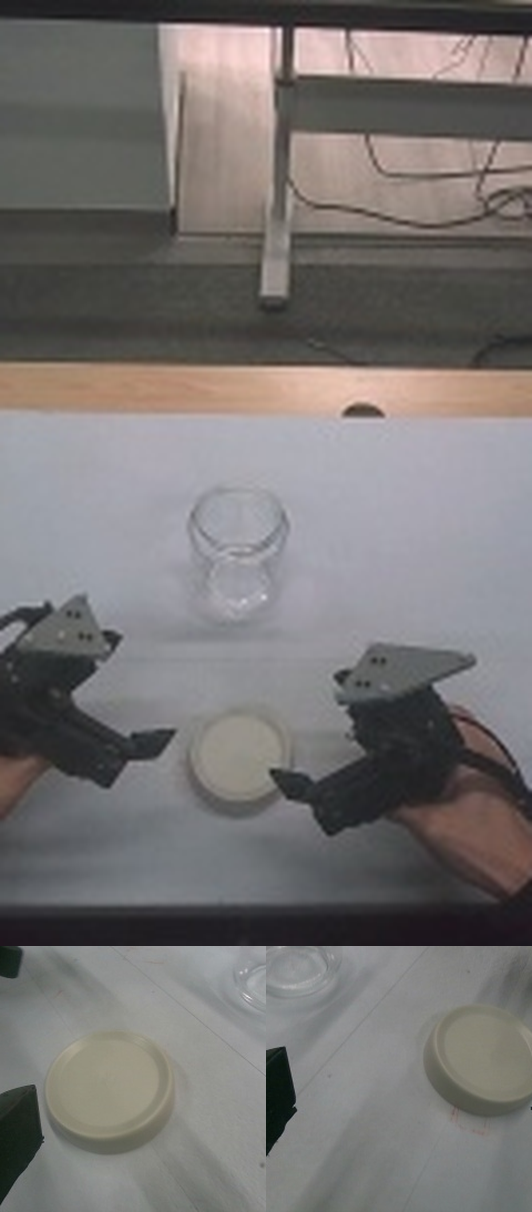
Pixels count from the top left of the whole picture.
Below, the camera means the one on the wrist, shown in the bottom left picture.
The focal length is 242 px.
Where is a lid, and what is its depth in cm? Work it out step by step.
Position in the image: (108, 1088)
Edges: (46, 1092), (173, 1092)
Span in pixels = 173 − 46 = 127 px
Real span ≈ 7.8 cm
Depth = focal length × real span ÷ span in pixels = 242 × 7.8 ÷ 127 = 14.9 cm
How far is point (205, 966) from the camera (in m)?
0.237
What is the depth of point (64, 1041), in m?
0.196
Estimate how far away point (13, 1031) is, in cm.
20.6
